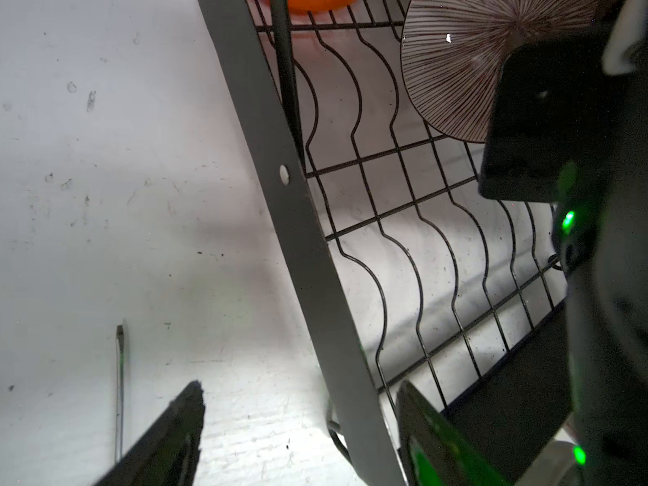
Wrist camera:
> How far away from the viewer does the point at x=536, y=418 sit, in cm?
16.3 cm
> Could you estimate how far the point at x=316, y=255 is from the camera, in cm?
11.3 cm
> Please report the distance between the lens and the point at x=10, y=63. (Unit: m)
0.122 m
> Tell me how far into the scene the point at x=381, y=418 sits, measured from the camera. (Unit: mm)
108 mm
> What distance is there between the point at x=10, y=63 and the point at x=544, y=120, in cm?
24.4 cm
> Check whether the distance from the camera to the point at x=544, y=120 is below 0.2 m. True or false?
true
